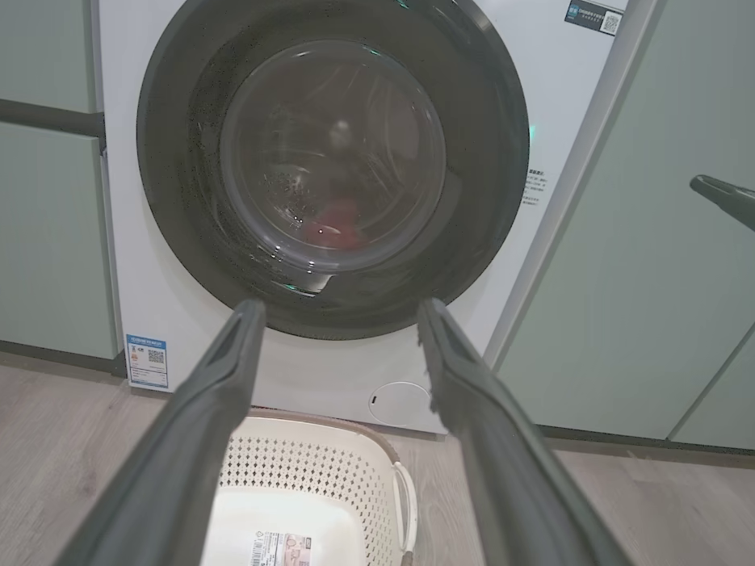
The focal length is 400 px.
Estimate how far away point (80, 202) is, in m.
0.558
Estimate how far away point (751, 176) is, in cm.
53.5
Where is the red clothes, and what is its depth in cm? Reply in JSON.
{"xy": [338, 222], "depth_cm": 59.2}
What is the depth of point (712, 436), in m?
0.772
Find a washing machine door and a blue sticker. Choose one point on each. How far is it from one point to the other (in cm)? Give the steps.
Washing machine door: at (185, 147), depth ≈ 50.6 cm
Blue sticker: at (146, 362), depth ≈ 69.0 cm
Gap in the image plane ≈ 35.5 cm
Depth gap = 69.0 − 50.6 = 18.4 cm
Distance = √(gap in the image plane² + depth gap²) = √(35.5² + 18.4²) = 40.0 cm
